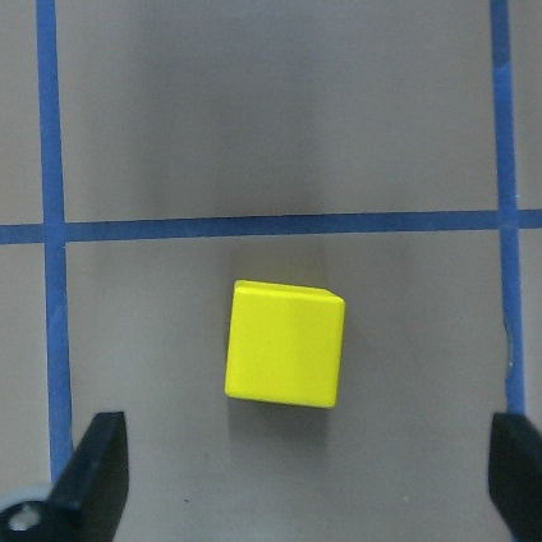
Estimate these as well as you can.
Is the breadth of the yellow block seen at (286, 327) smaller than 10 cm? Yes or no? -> yes
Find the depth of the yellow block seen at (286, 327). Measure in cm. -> 27.6
